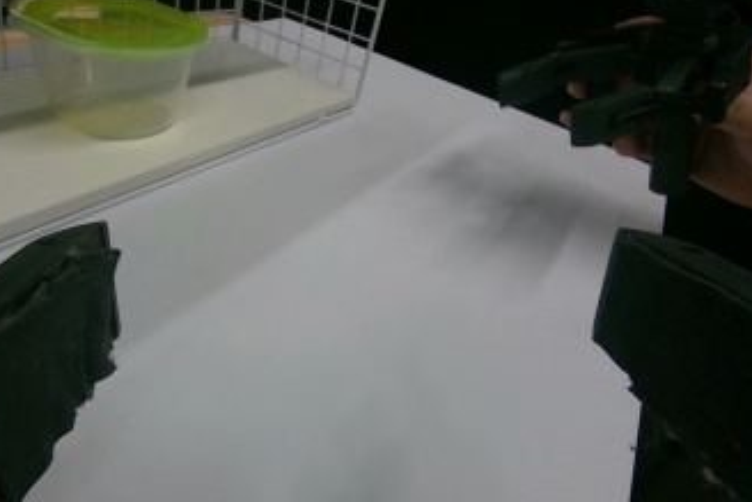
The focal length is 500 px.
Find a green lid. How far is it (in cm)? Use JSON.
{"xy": [141, 21], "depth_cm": 32.2}
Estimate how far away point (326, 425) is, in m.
0.191
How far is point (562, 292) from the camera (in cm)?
29.7
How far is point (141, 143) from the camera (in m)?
0.306
